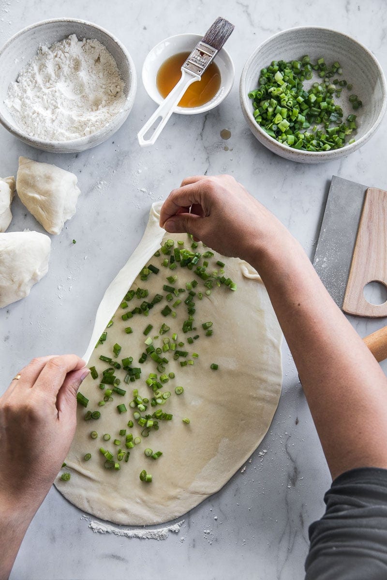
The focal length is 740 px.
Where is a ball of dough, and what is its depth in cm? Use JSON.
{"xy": [47, 193], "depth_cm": 86.9}
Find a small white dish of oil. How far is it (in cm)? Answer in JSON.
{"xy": [171, 75], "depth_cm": 92.0}
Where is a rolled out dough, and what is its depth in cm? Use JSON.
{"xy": [203, 396], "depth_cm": 85.6}
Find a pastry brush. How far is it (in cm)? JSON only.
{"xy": [188, 76], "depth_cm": 88.9}
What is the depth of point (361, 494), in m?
0.657
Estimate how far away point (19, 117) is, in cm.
87.9
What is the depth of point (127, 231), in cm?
90.3
